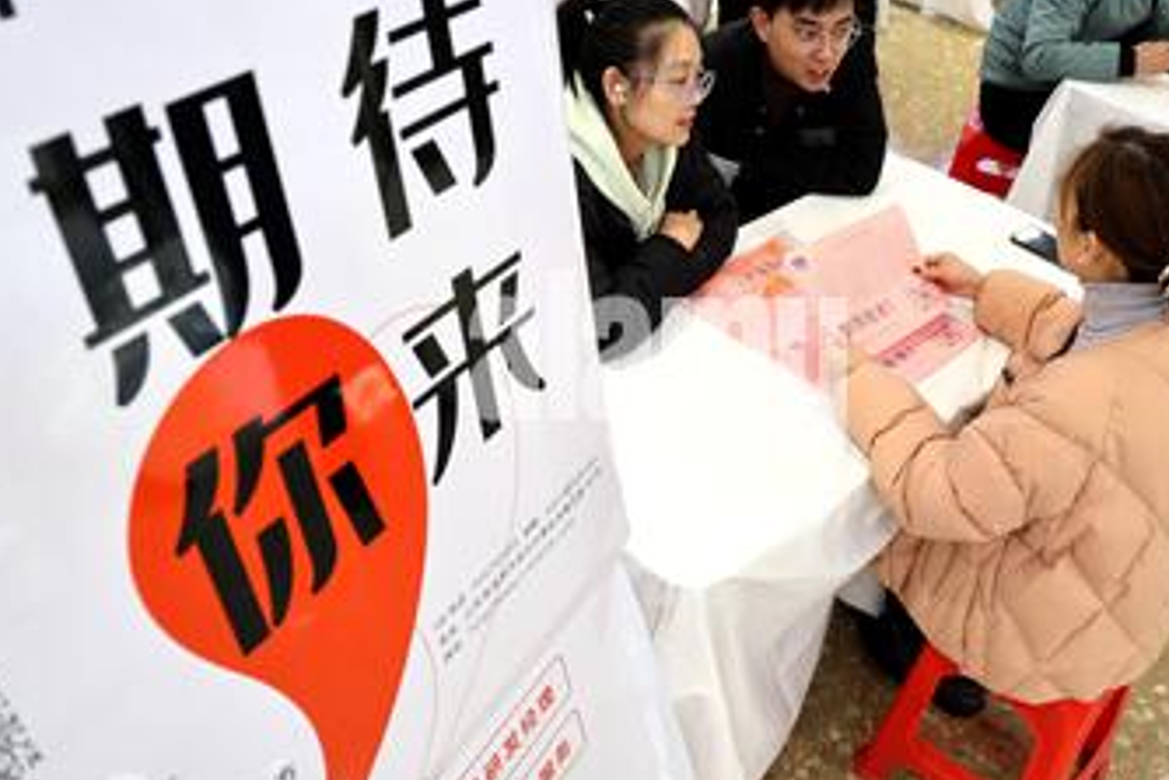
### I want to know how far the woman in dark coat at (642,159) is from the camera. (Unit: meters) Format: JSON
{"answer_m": 2.46}

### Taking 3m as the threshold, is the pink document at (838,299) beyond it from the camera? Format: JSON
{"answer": false}

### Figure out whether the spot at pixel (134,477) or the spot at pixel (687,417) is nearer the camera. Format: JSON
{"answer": "spot at pixel (134,477)"}

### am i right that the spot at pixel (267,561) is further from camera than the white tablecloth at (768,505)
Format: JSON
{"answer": false}

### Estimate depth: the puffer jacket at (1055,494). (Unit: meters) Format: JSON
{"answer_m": 1.95}

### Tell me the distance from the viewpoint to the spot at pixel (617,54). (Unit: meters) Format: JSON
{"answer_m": 2.32}

